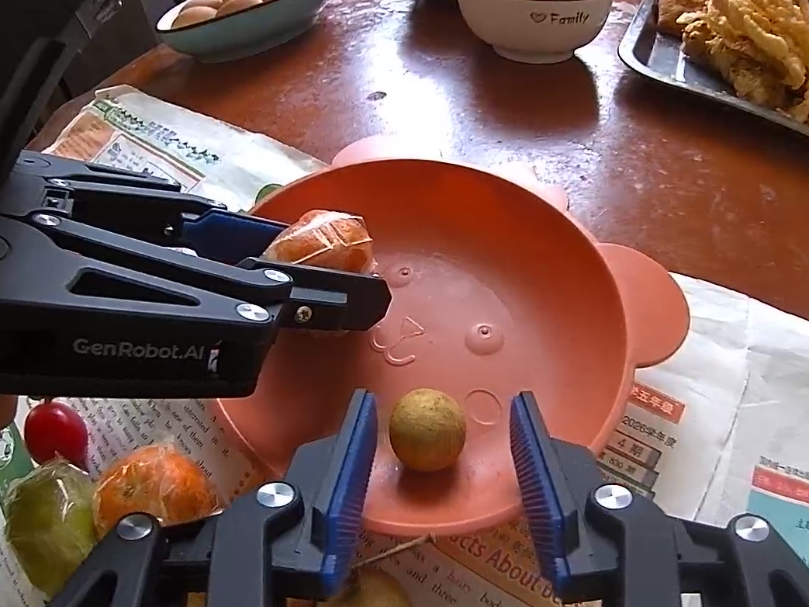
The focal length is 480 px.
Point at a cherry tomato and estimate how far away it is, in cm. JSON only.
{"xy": [57, 433], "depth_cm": 13.1}
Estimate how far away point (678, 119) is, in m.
0.256
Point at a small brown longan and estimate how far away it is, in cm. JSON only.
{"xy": [426, 429], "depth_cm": 12.8}
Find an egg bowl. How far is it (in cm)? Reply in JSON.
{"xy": [250, 18], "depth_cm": 32.4}
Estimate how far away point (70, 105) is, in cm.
37.4
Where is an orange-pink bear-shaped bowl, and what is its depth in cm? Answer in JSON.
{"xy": [526, 212], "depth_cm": 17.7}
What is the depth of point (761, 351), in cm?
15.1
